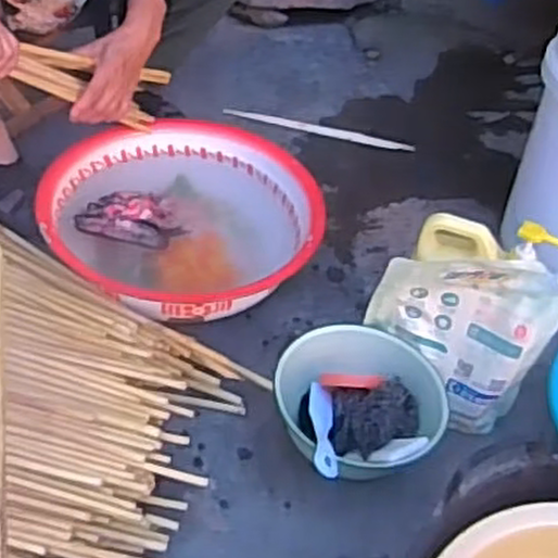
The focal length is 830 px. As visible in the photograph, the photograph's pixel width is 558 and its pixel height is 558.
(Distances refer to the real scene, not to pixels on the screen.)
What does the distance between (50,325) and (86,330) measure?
0.044m

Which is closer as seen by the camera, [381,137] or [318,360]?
[318,360]

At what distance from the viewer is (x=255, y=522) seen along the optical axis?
921 millimetres

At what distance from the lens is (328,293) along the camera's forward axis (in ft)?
3.914

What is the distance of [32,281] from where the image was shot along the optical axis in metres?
1.058

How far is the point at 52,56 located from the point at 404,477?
0.653 m

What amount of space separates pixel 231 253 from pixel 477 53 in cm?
80.1

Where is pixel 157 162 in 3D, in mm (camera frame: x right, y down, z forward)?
(-184, -177, 1242)

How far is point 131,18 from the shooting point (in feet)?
3.456

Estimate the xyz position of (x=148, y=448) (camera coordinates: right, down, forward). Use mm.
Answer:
(-138, 178, 880)

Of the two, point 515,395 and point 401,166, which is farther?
point 401,166

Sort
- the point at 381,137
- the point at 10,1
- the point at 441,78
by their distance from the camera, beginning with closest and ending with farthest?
the point at 10,1
the point at 381,137
the point at 441,78

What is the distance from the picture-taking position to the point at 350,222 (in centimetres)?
128.4

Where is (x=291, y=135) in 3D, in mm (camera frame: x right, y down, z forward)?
(22, -252, 1430)

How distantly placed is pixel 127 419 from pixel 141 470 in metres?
0.060

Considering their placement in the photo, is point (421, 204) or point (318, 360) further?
point (421, 204)

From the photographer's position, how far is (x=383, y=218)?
129.6 centimetres

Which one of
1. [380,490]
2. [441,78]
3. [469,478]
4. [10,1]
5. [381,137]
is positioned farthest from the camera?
[441,78]

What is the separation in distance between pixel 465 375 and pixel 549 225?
0.997 ft

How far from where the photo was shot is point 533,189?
3.874ft

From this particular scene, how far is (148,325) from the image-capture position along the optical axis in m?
1.007

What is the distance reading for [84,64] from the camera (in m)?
1.021

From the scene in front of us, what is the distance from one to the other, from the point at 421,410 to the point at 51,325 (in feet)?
1.491
